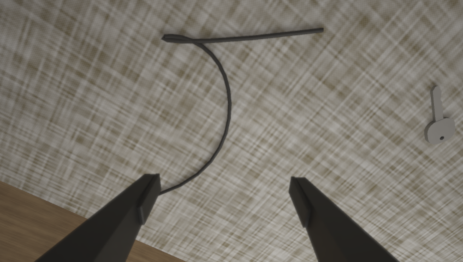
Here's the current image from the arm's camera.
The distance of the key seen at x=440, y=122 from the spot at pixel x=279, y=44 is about 16 cm.
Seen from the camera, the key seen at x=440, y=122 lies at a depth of 19 cm.
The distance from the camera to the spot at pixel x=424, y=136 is 19 cm.
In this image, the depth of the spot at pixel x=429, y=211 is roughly 23 cm.
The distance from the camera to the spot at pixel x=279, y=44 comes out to 16 cm.
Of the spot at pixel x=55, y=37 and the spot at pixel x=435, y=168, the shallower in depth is the spot at pixel x=55, y=37.
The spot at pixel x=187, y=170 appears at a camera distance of 20 cm.
